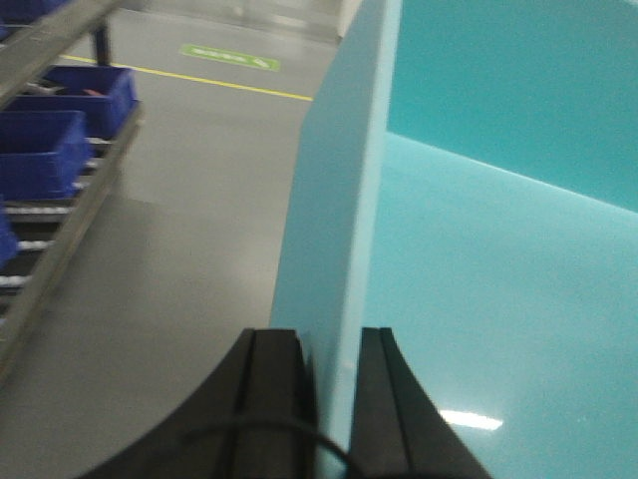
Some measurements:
Operator: depth of the turquoise bin at pixel x=339, y=200
Use cm. Round it. Digits only. Not visible? Then just say 'N/A'.
Robot: 14
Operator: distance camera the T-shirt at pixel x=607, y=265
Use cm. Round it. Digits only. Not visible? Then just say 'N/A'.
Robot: N/A
Operator: Any idea how far pixel x=388, y=47 is from pixel x=329, y=145, in cm? Round it. Digits only.
Robot: 6
